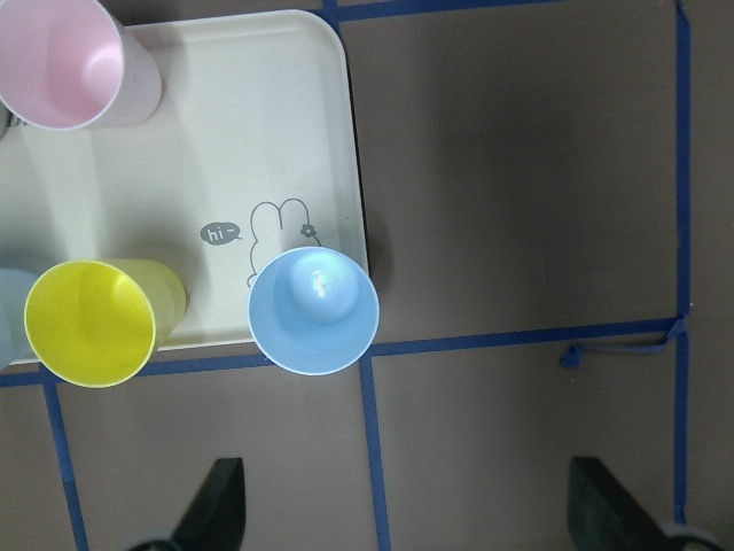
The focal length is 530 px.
- Report the depth value at the yellow cup at x=90, y=323.
- Approximately 34.8 cm.
- Which is nearer to the camera, would you say: the point at x=624, y=338 or the pink cup at x=60, y=60?
- Looks like the pink cup at x=60, y=60.
- how far apart the blue cup at x=312, y=311 and the point at x=392, y=64
- Estimated: 17.6 cm.
- depth of the blue cup at x=312, y=311
- Its depth is about 37.0 cm.
- How far away does the point at x=360, y=142 sit from the point where this was shot?
- I'd estimate 36.4 cm.
- Give the depth of the point at x=528, y=152 relative to the camera.
- Around 36.6 cm.
- For this image, determine the depth of the point at x=313, y=278.
- 36.9 cm or so.
- Using depth, how far is the pink cup at x=60, y=60 from the point at x=141, y=358?
- They're about 18.6 cm apart.
